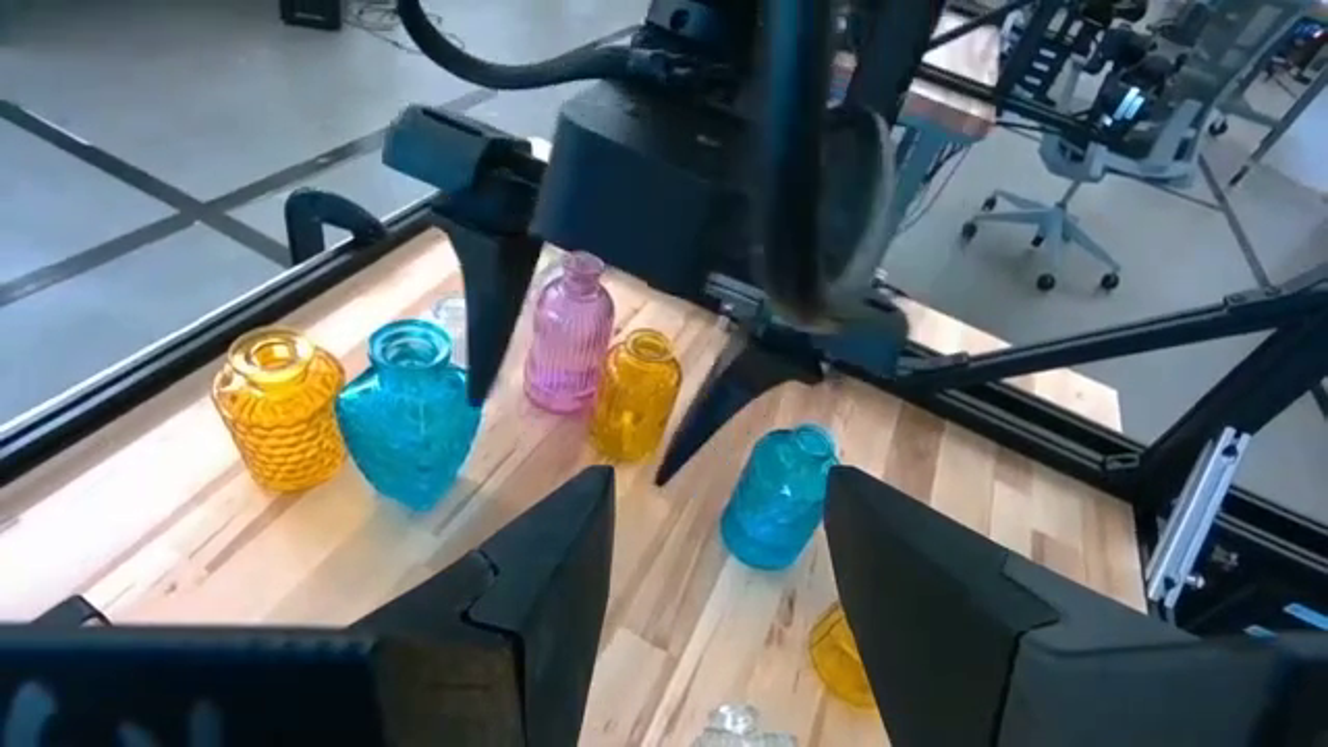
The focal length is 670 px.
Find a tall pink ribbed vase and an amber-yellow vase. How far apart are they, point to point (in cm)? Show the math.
Tall pink ribbed vase: at (573, 303), depth ≈ 49.6 cm
Amber-yellow vase: at (279, 380), depth ≈ 39.2 cm
Offset in the image plane ≈ 16.8 cm
Depth offset = 49.6 − 39.2 = 10.4 cm
Total distance = √(offset in the image plane² + depth offset²) = √(16.8² + 10.4²) = 19.8 cm
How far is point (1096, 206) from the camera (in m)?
3.626
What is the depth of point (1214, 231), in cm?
373.8
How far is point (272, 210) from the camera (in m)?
2.061
